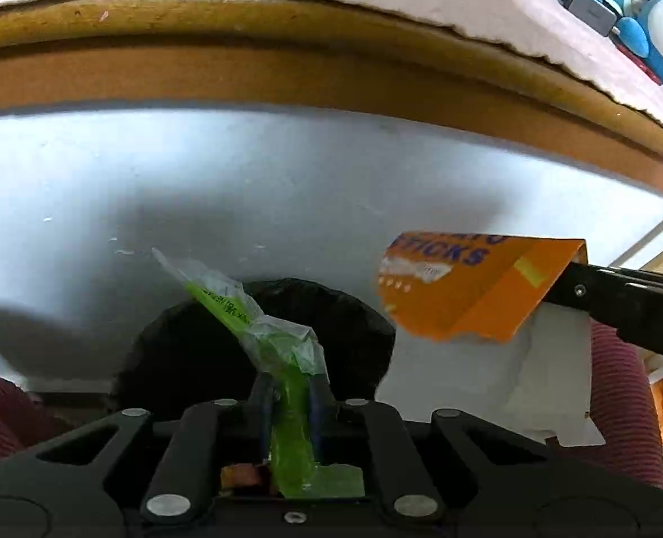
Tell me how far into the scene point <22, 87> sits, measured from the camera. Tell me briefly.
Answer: Roughly 6.0 inches.
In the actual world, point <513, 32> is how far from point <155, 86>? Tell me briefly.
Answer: About 7.5 inches.
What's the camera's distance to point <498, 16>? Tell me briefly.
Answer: Approximately 7.9 inches.
